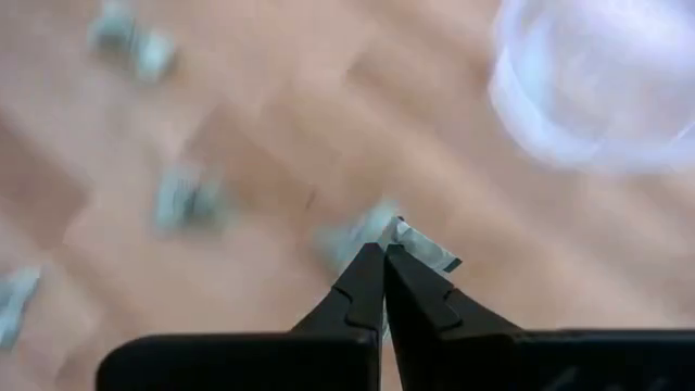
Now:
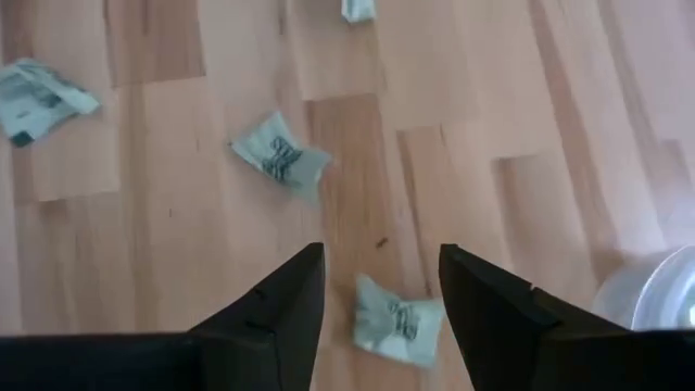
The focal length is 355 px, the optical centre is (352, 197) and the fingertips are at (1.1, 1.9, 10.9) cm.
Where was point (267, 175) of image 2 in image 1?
[189, 216]
